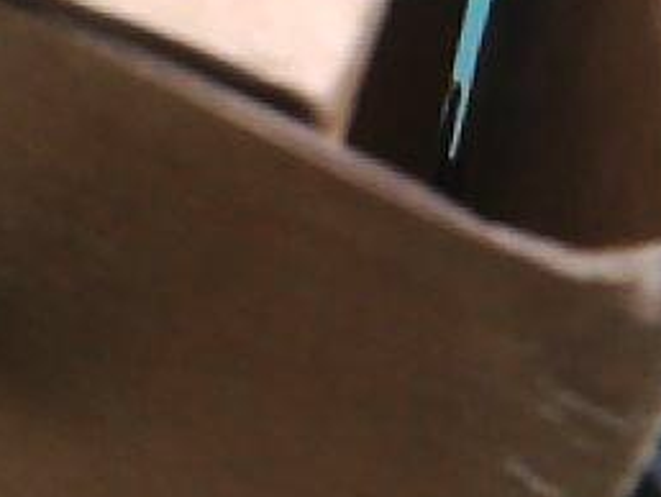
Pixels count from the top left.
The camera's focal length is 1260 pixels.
What depth would a depth sensor at the camera report for point (19,32) (millimetres)? Just the number.
82

What depth would a depth sensor at the camera report for point (236,42) (millimetres)? Just the number.
78

Point (329,336) from point (285,472), distance (millimetres)? Just the number.
23

From the viewpoint of this shot, is point (611,344) under 40 mm away? (Y/N)
N

Which is the more faraway one, point (180,129) or point (285,472)?
point (285,472)

distance from camera to point (32,65) (millimetres)? Just the number.
84

depth of point (329,336)
Give it in millimetres. Just the number.
93

